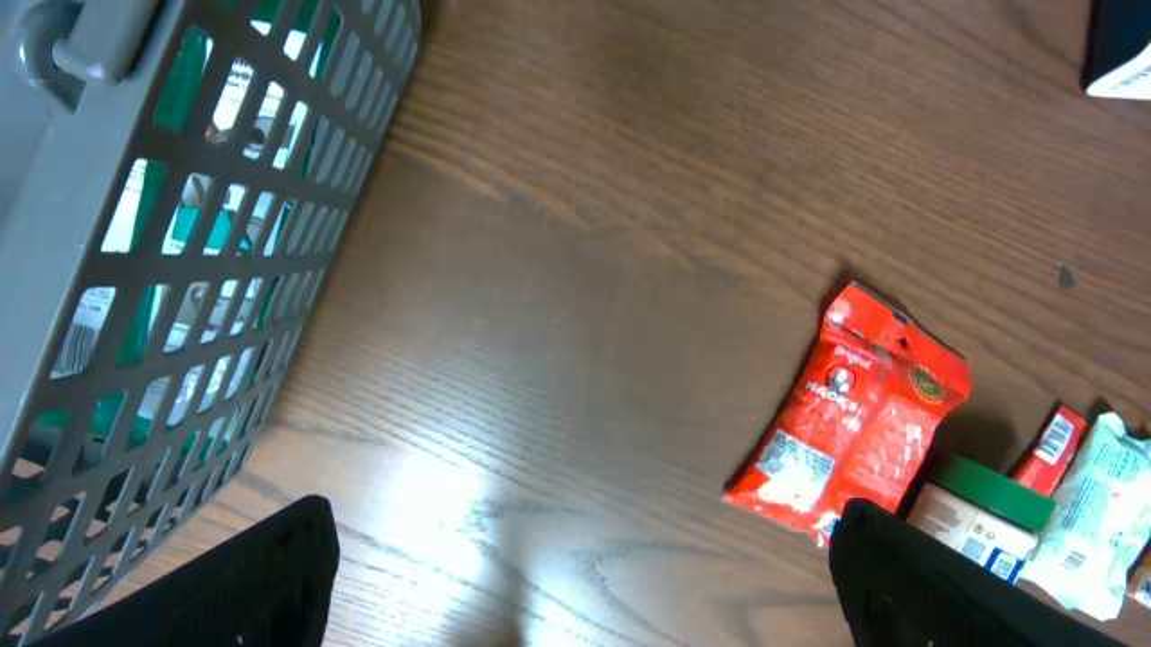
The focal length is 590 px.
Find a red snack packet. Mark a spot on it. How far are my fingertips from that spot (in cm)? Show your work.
Where the fingertips would meet: at (573, 530), depth ~ 9.5 cm
Red snack packet: at (885, 380), depth ~ 37.3 cm
Ahead = object depth - fingertip depth = 37.3 - 9.5 = 27.8 cm
Right of the fingertips ~ 19.7 cm
Down from the fingertips ~ 0.2 cm
Total distance = sqrt(ahead**2 + right**2 + down**2) = sqrt(27.8**2 + 19.7**2 + 0.2**2) = 34.1 cm
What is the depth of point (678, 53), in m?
0.385
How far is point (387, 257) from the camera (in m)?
0.388
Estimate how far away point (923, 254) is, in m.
0.402
